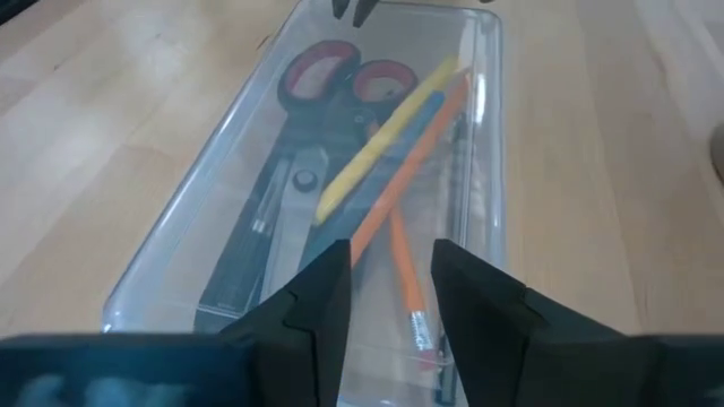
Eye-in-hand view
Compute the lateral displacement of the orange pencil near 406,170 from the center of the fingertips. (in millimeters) 11mm right
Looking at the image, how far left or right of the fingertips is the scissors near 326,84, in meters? 0.033m left
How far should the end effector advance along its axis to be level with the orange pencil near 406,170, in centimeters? 8.4cm
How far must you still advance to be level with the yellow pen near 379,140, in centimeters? 10.1cm
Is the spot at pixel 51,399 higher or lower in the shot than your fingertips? lower
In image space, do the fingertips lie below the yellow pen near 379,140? yes
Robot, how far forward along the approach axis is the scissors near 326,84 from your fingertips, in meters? 0.140m
